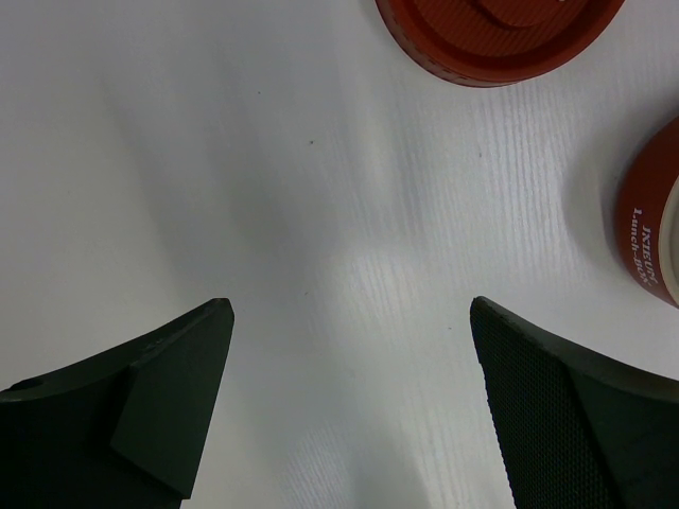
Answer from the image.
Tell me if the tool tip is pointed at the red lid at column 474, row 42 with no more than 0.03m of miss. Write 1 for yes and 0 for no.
0
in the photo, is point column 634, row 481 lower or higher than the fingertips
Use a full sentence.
In the photo, point column 634, row 481 appears lower than the fingertips.
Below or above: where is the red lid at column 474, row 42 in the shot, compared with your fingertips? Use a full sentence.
In the shot, the red lid at column 474, row 42 is above the fingertips.
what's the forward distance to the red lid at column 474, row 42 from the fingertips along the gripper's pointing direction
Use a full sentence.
Moving straight along its axis, the tool tip reaches the level of the red lid at column 474, row 42 after 4.3in.
